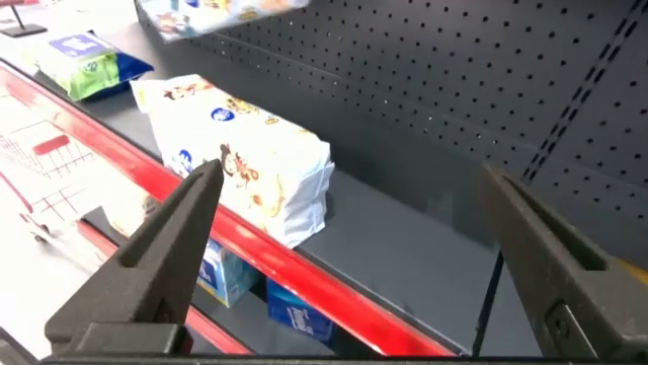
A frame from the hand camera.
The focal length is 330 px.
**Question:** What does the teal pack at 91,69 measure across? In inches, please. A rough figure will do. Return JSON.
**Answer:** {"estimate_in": 6}

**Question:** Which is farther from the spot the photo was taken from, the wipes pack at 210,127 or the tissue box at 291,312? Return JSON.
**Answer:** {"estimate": "tissue box"}

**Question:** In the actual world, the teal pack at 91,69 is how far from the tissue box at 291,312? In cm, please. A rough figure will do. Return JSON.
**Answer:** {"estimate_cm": 54}

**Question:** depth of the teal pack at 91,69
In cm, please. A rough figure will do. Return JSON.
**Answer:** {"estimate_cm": 51}

